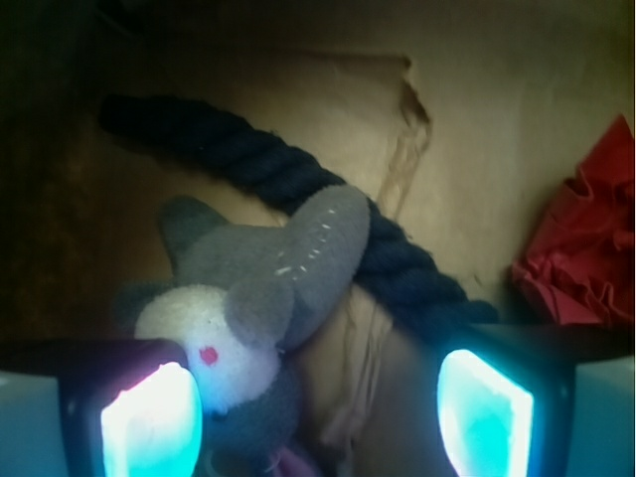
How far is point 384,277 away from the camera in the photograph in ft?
0.306

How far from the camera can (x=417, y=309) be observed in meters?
0.093

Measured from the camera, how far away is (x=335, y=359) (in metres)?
0.099

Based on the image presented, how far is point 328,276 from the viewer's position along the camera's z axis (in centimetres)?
8.5

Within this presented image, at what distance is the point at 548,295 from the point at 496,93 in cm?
6.4

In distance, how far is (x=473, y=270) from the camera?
98 mm

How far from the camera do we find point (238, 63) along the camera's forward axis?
0.351ft

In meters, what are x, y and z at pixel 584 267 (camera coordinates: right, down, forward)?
(0.074, 0.006, 0.080)

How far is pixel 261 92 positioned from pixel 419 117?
0.051 metres

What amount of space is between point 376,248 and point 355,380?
0.041 meters

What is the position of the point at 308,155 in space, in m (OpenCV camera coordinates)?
(0.002, -0.027, 0.101)

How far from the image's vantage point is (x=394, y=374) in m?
0.098

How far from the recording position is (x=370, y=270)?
0.094 meters

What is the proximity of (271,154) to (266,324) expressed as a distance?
0.165 feet

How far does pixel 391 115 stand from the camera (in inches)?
4.02

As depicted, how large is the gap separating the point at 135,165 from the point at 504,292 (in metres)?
0.125

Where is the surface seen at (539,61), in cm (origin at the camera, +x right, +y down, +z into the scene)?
(7.6, -5.8, 9.7)

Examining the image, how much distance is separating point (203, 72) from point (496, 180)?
10.2cm
